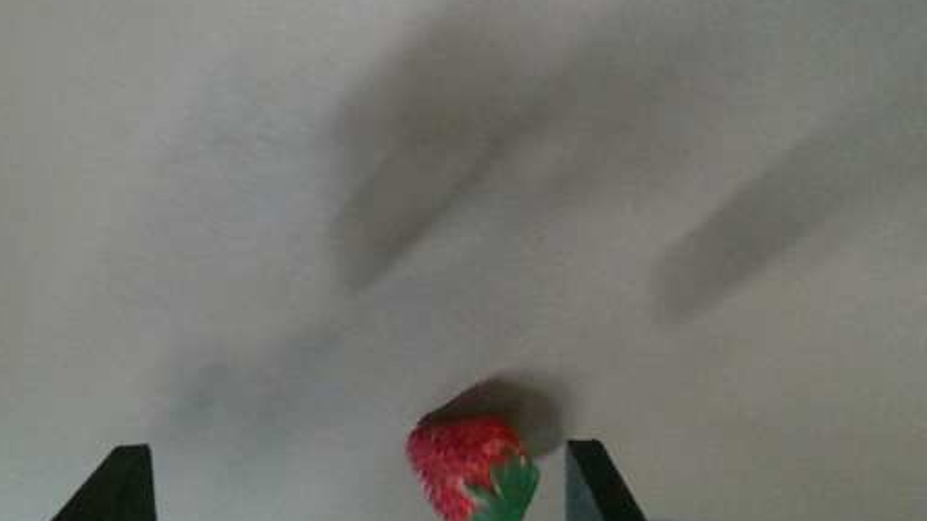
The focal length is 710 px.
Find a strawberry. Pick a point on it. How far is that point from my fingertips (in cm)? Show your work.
Where the fingertips would meet: pixel (360, 452), depth ~ 16.4 cm
Strawberry: pixel (478, 474), depth ~ 18.4 cm
Forward = object depth - fingertip depth = 18.4 - 16.4 = 2.0 cm
Right of the fingertips ~ 2.9 cm
Down from the fingertips ~ 1.3 cm
Total distance = sqrt(forward**2 + right**2 + down**2) = sqrt(2.0**2 + 2.9**2 + 1.3**2) = 3.8 cm
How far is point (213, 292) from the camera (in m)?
0.193
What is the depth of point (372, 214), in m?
0.177
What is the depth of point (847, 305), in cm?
16.7
